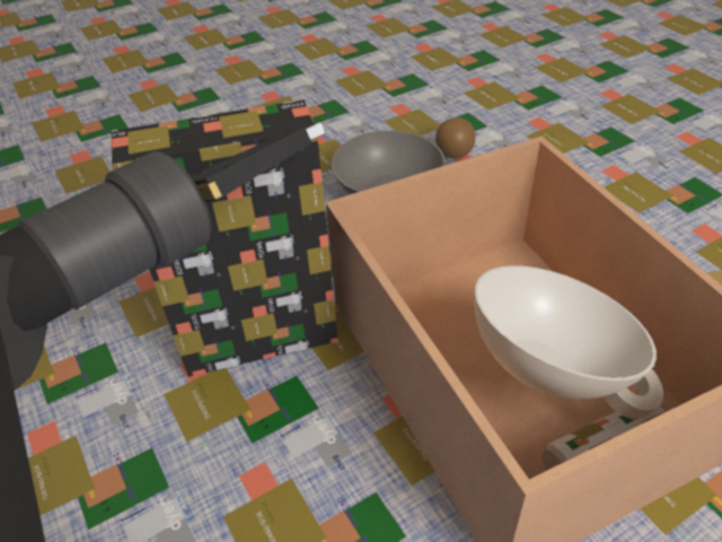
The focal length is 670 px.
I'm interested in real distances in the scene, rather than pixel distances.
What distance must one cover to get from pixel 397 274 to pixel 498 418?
239 mm

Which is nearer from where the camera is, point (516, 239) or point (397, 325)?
point (397, 325)

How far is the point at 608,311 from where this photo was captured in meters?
0.708

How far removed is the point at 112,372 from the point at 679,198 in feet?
2.794

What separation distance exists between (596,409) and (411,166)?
1.640ft

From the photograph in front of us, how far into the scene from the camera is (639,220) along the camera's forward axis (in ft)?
2.384

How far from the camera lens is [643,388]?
687mm

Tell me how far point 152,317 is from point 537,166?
540 mm

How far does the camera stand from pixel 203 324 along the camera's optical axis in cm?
75.8

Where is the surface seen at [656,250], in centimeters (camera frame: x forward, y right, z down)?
(70.9, 31.7, -2.2)

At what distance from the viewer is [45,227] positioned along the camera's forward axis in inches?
17.60

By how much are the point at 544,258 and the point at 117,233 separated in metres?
0.623

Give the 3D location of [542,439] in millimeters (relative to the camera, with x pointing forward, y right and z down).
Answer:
(726, 198, 184)

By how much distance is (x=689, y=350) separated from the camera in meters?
0.710

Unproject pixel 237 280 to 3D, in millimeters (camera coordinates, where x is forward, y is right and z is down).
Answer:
(727, -133, 10)

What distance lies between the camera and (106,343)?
85.5 centimetres

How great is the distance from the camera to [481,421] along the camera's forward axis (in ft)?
1.813

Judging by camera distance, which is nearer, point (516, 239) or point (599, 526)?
point (599, 526)

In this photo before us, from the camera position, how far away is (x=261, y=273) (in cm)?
73.0

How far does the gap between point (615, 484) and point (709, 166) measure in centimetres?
69.8
